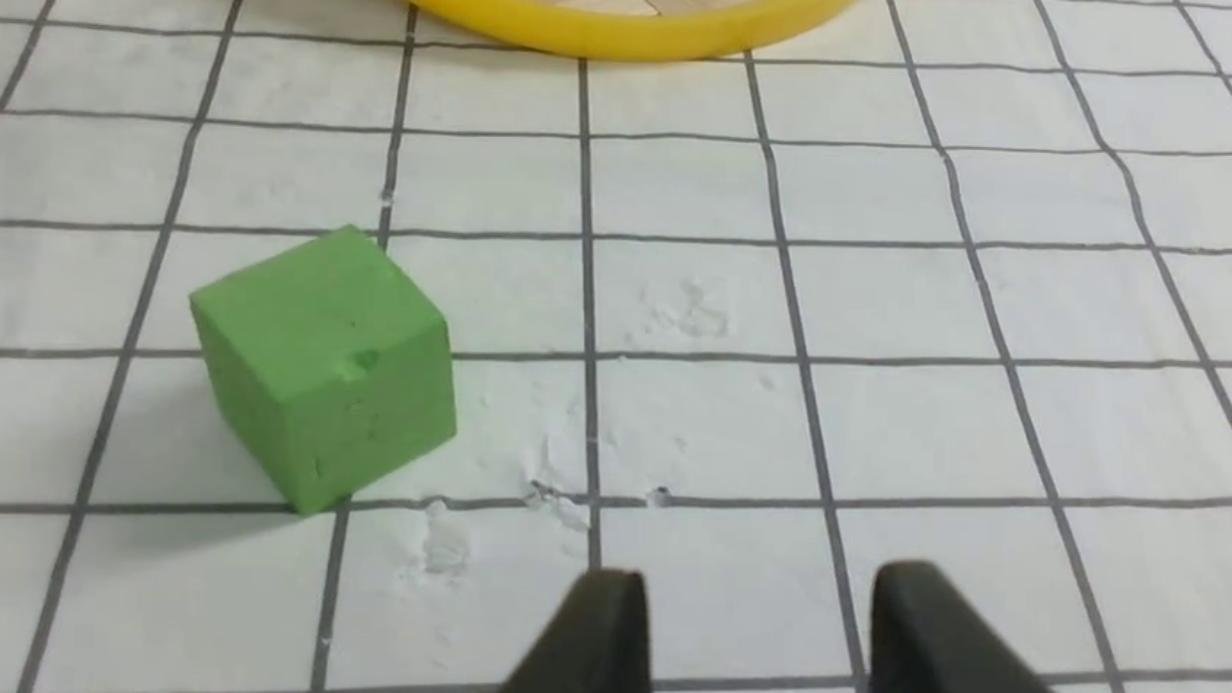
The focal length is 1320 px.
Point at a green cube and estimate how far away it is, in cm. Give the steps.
Pixel: (324, 337)
Opposite edges: (277, 255), (386, 472)
Size in pixels = √((386 − 277)² + (472 − 255)²) = 243 px
Physical size ≈ 4.6 cm
Depth = focal length × physical size ÷ size in pixels = 1320 × 4.6 ÷ 243 = 25.0 cm
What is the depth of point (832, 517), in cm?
26.3
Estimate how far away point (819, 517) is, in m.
0.263
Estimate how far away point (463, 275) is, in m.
0.302
